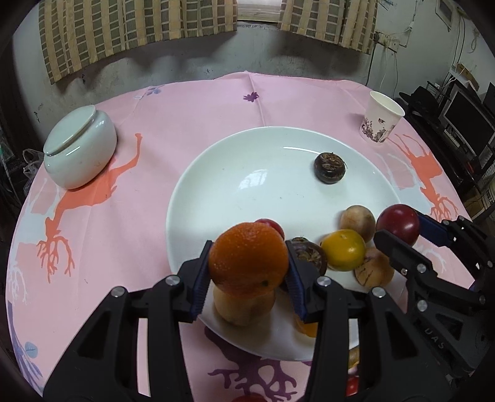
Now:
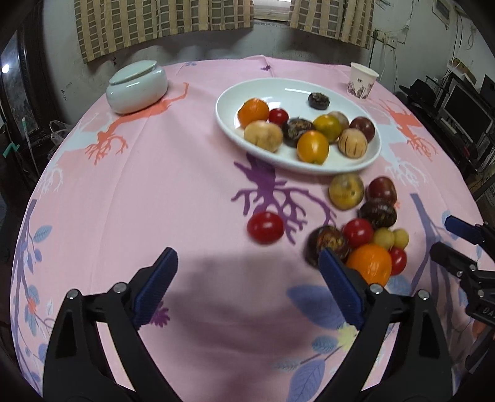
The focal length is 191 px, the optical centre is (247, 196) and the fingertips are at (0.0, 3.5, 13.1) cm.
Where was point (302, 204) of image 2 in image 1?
[293, 373]
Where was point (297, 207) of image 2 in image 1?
[287, 380]
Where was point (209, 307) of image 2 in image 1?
out of view
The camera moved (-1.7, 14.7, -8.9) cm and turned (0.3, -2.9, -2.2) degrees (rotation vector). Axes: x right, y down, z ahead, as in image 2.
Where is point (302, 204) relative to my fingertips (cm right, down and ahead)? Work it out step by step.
Same point in image 1: (293, 373)
Lens distortion: too large to triangulate
Estimated depth ≈ 19.2 cm
Right of the camera ≈ 5.7 cm
Down from the camera ≈ 0.9 cm
From the fingertips = (right, down, depth) - fingertips = (5.7, 0.9, 19.2) - (0.0, 3.5, 13.1) = (5.7, -2.6, 6.1) cm
Between the fingers? no
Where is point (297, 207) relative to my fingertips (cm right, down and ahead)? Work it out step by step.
Same point in image 1: (287, 380)
Lens distortion: too large to triangulate
Estimated depth ≈ 18.8 cm
Right of the camera ≈ 5.1 cm
Down from the camera ≈ 1.1 cm
From the fingertips = (right, down, depth) - fingertips = (5.1, 1.1, 18.8) - (0.0, 3.5, 13.1) = (5.1, -2.4, 5.7) cm
Between the fingers? no
